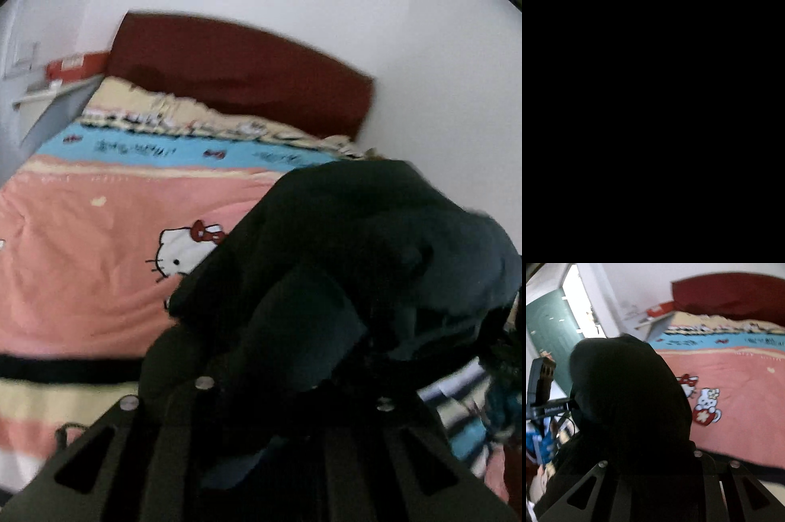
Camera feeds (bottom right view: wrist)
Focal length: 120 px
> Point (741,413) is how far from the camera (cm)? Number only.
26.7
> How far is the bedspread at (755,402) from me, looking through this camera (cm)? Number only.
26.4
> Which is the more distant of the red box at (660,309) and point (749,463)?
red box at (660,309)
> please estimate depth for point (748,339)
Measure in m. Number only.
0.517
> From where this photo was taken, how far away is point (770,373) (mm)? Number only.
304
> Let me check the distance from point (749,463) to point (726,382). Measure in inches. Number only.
10.7
